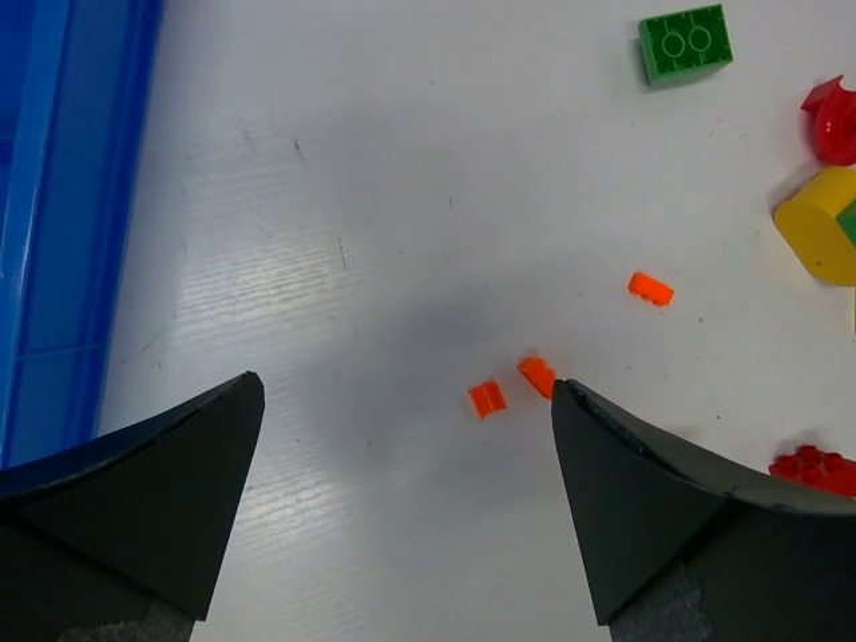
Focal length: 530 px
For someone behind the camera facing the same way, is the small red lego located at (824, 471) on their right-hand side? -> Yes.
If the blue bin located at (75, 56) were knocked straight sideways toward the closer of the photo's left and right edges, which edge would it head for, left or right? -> Left.
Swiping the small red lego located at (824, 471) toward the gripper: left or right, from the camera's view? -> Left.
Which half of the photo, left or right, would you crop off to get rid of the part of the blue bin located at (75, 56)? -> Left.
